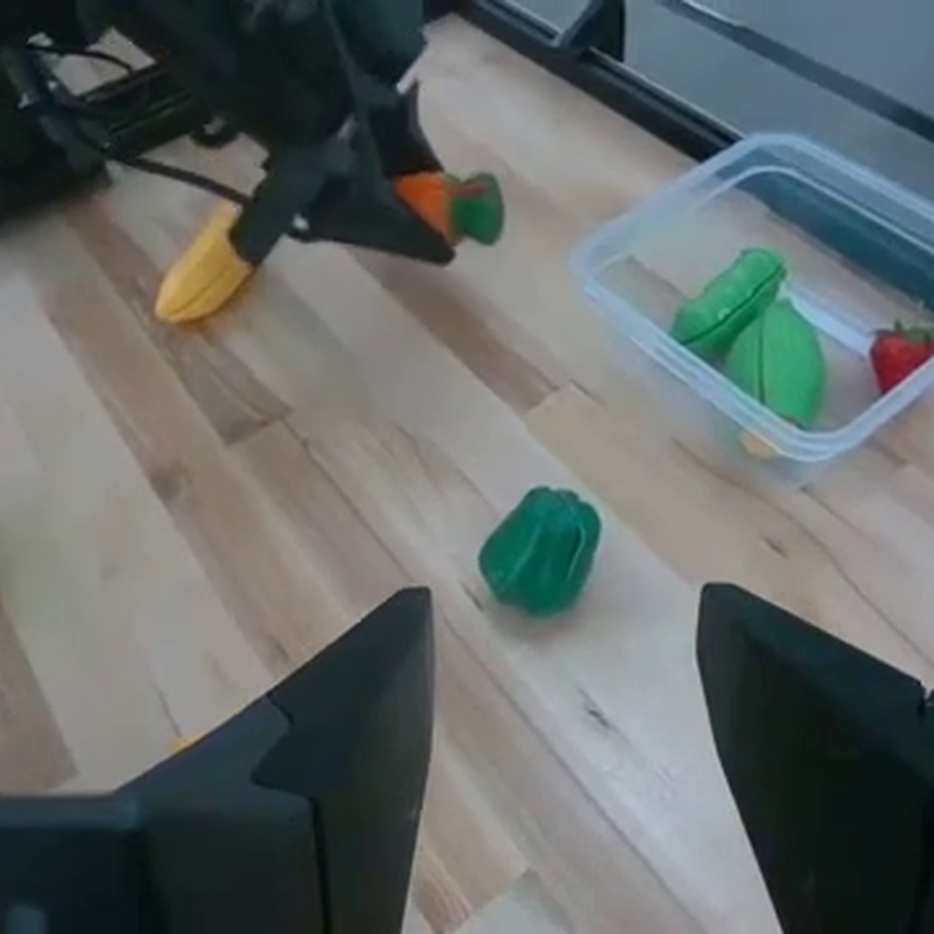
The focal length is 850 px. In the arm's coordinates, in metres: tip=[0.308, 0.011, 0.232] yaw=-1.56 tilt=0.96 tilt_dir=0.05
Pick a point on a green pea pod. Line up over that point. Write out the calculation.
Green pea pod: at (740, 289)
Spot straight below the gripper: (559, 898)
Gap right in the picture ≈ 0.110 m
Gap up in the picture ≈ 0.292 m
Picture right, in the arm's axes = (cos(yaw), sin(yaw)) = (cos(-1.56), sin(-1.56)) = (0.011, -1.000)
Picture up, in the arm's axes = (-sin(yaw), cos(yaw)) = (1.000, 0.011)
Move = gap right · picture right + gap up · picture up = 0.110 · (0.011, -1.000) + 0.292 · (1.000, 0.011) = (0.293, -0.107) m
Target = tip + move = (0.308, 0.011) + (0.293, -0.107) = (0.601, -0.096) m
Length of the move = √(0.293² + (-0.107)²) = 0.312 m
Lined up to begin with (within 0.02 m)? 0.312 ≥ 0.02, so no
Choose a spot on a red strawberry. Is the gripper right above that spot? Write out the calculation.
Red strawberry: at (904, 346)
Spot straight below the gripper: (559, 898)
Gap right in the picture ≈ 0.183 m
Gap up in the picture ≈ 0.244 m
Picture right, in the arm's axes = (cos(yaw), sin(yaw)) = (cos(-1.56), sin(-1.56)) = (0.011, -1.000)
Picture up, in the arm's axes = (-sin(yaw), cos(yaw)) = (1.000, 0.011)
Move = gap right · picture right + gap up · picture up = 0.183 · (0.011, -1.000) + 0.244 · (1.000, 0.011) = (0.246, -0.180) m
Target = tip + move = (0.308, 0.011) + (0.246, -0.180) = (0.554, -0.169) m
Length of the move = √(0.246² + (-0.180)²) = 0.305 m
Lined up (within 0.02 m)? 0.305 ≥ 0.02, so no
